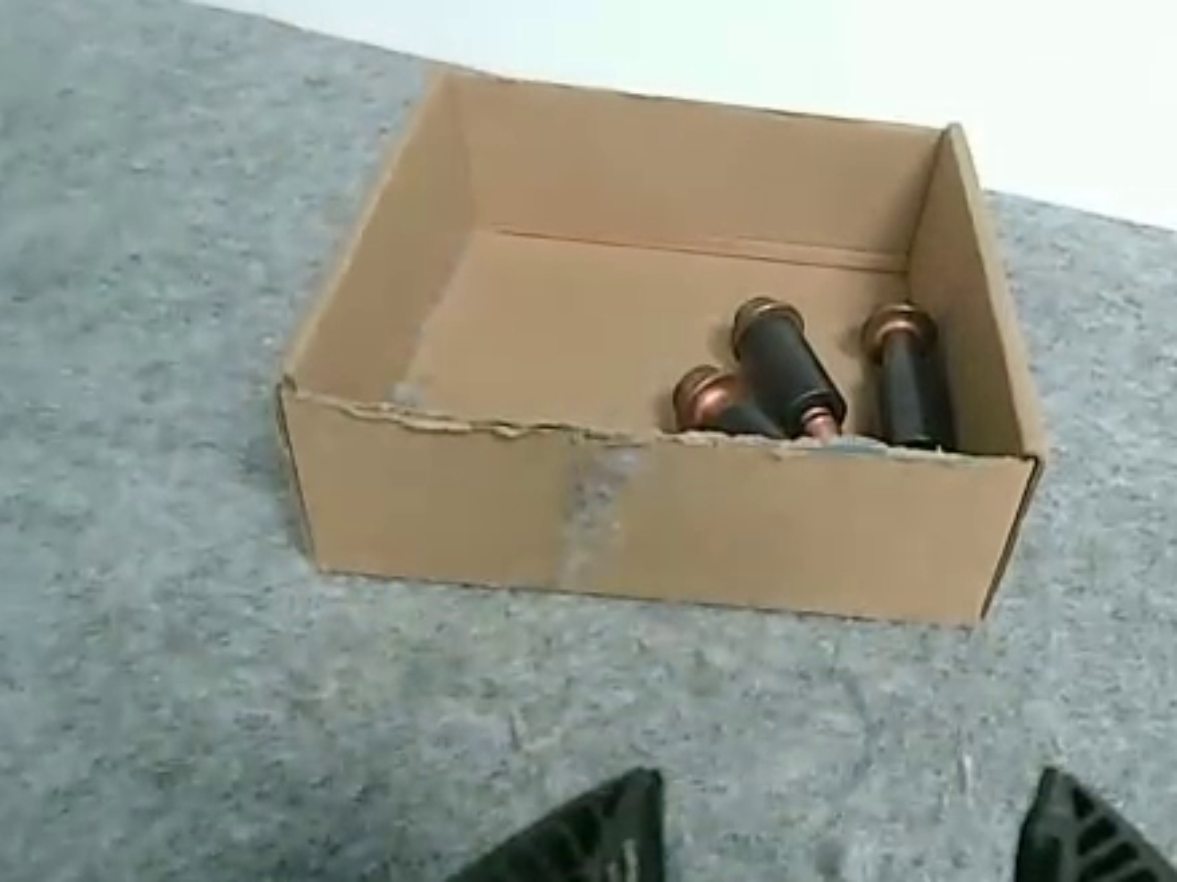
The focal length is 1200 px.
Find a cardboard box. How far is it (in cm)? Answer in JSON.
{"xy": [561, 242], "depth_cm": 36.6}
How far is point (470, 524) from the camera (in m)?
0.251
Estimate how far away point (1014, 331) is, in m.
0.271
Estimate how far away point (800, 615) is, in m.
0.271
